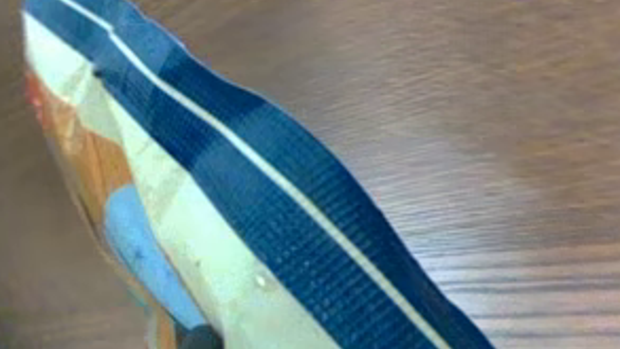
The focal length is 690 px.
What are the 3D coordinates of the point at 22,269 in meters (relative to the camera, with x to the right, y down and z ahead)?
(-0.228, 0.076, 0.531)

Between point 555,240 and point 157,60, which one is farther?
point 555,240

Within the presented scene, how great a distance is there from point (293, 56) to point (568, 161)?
11.8 cm

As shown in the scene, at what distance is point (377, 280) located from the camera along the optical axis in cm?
7.6

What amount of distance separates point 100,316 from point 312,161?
437 millimetres

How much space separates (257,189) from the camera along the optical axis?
0.08 meters

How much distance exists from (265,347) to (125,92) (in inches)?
1.62

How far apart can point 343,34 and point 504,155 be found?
3.07 inches

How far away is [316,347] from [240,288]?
0.036 ft

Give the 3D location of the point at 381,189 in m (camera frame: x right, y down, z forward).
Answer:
(0.030, 0.006, 0.299)

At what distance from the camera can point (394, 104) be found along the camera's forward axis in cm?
27.8

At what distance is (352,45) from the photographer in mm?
279

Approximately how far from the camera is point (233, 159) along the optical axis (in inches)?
3.24

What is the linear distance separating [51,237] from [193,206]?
439mm

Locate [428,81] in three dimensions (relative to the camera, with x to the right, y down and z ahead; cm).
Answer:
(4.4, -3.6, 26.6)

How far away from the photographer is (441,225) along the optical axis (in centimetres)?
28.8

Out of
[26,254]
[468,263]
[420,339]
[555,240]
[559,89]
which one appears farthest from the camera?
[26,254]

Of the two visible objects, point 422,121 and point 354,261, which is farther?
point 422,121

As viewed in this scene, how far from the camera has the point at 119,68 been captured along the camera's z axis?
95mm

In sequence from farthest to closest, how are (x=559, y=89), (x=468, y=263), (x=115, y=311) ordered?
1. (x=115, y=311)
2. (x=468, y=263)
3. (x=559, y=89)

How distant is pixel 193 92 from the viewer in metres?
0.09

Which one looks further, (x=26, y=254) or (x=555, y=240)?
(x=26, y=254)

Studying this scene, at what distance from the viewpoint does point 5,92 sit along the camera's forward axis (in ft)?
1.48
